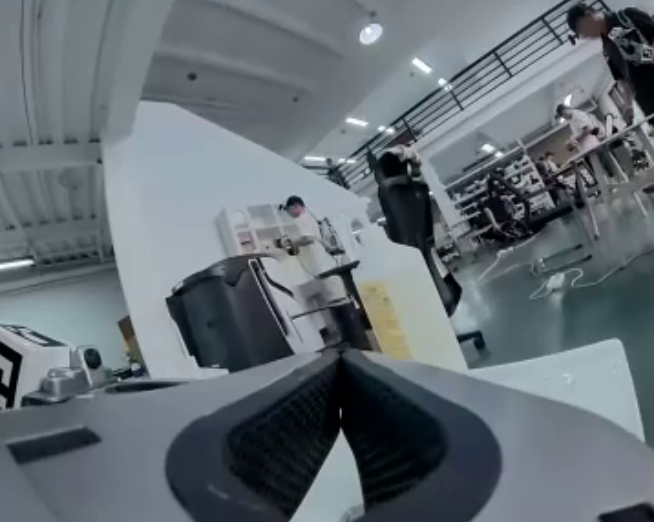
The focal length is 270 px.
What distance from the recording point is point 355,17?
4643mm

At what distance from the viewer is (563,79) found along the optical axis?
12.277 ft

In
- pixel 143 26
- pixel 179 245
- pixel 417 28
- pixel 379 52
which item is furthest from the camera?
pixel 379 52

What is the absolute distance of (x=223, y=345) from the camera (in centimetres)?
166.2

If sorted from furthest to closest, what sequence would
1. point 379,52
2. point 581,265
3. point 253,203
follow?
point 379,52
point 253,203
point 581,265

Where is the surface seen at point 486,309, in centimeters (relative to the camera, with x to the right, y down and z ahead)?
(121.5, 40.3, 194.9)

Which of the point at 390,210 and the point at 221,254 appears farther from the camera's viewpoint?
the point at 221,254

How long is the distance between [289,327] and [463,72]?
6.07 m

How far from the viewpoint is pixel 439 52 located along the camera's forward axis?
499.8 centimetres

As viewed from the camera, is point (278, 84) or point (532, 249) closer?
point (532, 249)

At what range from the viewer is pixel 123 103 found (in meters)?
1.55

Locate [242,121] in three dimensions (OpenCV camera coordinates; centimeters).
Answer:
(-242.2, -381.8, 688.3)

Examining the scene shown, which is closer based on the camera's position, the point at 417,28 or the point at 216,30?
the point at 216,30

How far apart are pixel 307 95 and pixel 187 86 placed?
11.327ft

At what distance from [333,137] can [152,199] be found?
6.29 metres

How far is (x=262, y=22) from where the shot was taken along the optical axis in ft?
13.97

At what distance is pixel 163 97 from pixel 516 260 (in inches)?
293.83

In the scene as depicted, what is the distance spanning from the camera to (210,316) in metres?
1.70

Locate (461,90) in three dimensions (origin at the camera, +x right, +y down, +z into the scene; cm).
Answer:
(301.7, -374.8, 500.7)

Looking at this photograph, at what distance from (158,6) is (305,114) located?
7041mm

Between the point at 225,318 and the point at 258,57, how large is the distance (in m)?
6.04

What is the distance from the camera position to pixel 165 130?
295.7cm

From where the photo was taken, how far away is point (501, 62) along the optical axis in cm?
407.9
